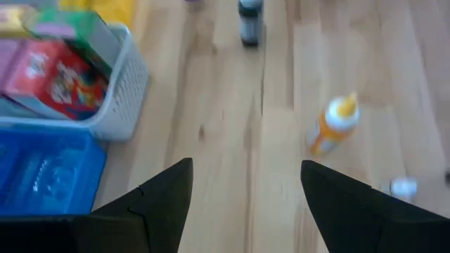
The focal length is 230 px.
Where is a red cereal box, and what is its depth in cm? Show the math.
Location: (55, 84)
Edge pixels: (43, 115), (74, 53)
Size in the image = √((74 − 43)² + (115 − 53)²) = 69 px
Actual size ≈ 7.9 cm
Distance = focal length × actual size / size in the image = 230 × 7.9 / 69 = 26.3 cm
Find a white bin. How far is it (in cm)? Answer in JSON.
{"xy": [111, 125], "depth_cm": 27.9}
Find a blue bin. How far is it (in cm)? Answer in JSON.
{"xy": [52, 158], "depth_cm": 33.2}
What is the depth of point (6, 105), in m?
0.253
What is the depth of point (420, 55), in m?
0.325
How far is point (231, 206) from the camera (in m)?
0.282
